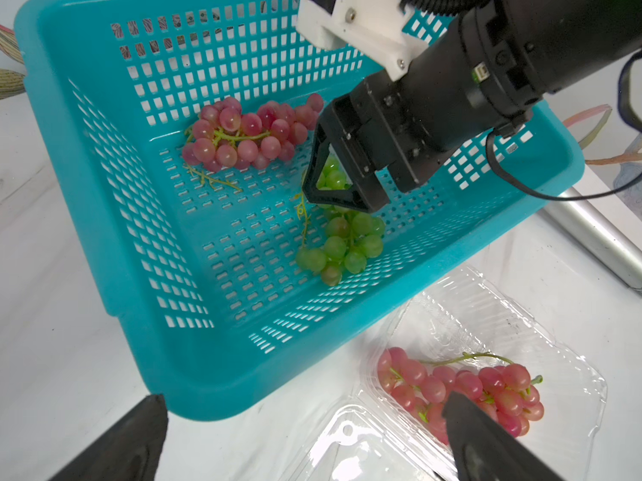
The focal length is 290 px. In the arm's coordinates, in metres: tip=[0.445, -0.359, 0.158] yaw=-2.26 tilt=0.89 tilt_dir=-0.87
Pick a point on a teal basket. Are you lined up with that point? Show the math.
Teal basket: pixel (229, 321)
Where the gripper would land if lowered vertically: (268, 394)
Offset right in the image ≈ -0.033 m
Offset up in the image ≈ 0.052 m
Image right, in the arm's axes = (cos(yaw), sin(yaw)) = (cos(-2.26), sin(-2.26)) = (-0.636, -0.772)
Image up, in the arm's axes = (-sin(yaw), cos(yaw)) = (0.772, -0.636)
Move = offset right × image right + offset up × image up = -0.033 × (-0.636, -0.772) + 0.052 × (0.772, -0.636) = (0.061, -0.008) m
Target = tip + move = (0.445, -0.359) + (0.061, -0.008) = (0.506, -0.367) m
Distance to move = √(0.061² + (-0.008)²) = 0.062 m
Lined up (within 0.02 m)? 0.062 ≥ 0.02, so no
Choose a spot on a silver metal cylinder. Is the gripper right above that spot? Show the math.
Silver metal cylinder: pixel (580, 219)
Where the gripper would land if lowered vertically: (268, 394)
Offset right in the image ≈ 0.338 m
Offset up in the image ≈ 0.163 m
Image right, in the arm's axes = (cos(yaw), sin(yaw)) = (cos(-2.26), sin(-2.26)) = (-0.636, -0.772)
Image up, in the arm's axes = (-sin(yaw), cos(yaw)) = (0.772, -0.636)
Move = offset right × image right + offset up × image up = 0.338 × (-0.636, -0.772) + 0.163 × (0.772, -0.636) = (-0.089, -0.365) m
Target = tip + move = (0.445, -0.359) + (-0.089, -0.365) = (0.356, -0.724) m
Distance to move = √((-0.089)² + (-0.365)²) = 0.376 m
Lined up (within 0.02 m)? 0.376 ≥ 0.02, so no
